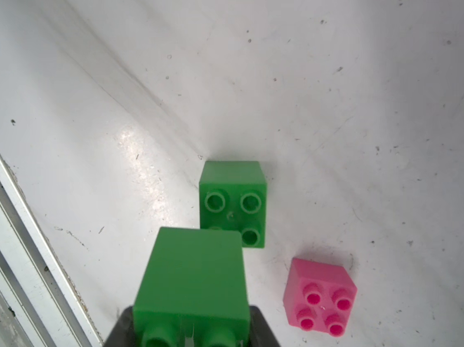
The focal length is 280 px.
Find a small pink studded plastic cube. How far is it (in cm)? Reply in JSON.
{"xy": [321, 287], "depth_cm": 15.5}
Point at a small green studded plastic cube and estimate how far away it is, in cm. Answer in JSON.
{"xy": [233, 185], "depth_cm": 12.8}
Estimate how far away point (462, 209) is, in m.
0.153
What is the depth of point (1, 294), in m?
0.216
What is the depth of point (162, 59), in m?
0.155
